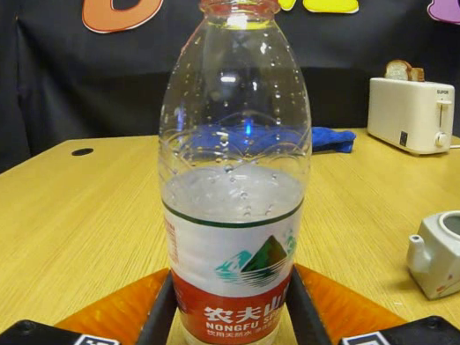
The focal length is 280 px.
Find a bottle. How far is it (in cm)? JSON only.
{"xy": [234, 121], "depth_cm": 8.8}
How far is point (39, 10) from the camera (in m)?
0.605
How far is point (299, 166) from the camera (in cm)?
9.9
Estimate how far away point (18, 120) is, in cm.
68.1
